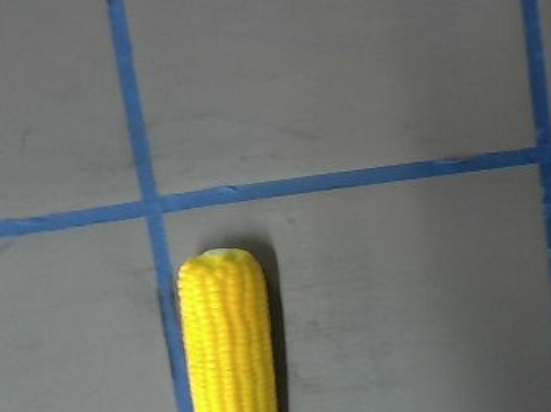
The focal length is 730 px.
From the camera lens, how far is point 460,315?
435 mm

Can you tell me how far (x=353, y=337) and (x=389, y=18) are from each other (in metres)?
0.19

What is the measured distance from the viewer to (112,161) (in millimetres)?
459

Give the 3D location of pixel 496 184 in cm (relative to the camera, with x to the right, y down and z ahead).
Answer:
(13.2, -1.3, 42.5)

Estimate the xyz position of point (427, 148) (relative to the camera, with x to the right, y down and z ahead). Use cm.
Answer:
(9.1, -3.5, 43.0)

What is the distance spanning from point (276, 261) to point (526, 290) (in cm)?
15.4

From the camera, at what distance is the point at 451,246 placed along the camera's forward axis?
43.2cm

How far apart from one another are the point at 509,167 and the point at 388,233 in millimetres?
83

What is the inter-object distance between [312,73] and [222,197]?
0.09 metres

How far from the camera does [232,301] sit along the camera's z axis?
0.42 metres

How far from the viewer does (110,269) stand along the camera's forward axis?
0.47 meters

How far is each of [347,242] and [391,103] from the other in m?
0.09

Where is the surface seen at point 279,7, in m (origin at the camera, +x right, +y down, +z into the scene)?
(0.003, -0.117, 0.436)

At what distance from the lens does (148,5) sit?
1.467 ft

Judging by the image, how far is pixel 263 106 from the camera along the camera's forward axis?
442 millimetres

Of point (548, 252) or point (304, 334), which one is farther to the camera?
point (304, 334)

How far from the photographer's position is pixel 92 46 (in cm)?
45.5

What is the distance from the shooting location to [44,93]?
0.46 metres

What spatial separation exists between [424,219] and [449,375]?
0.10 meters

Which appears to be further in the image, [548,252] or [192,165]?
[192,165]
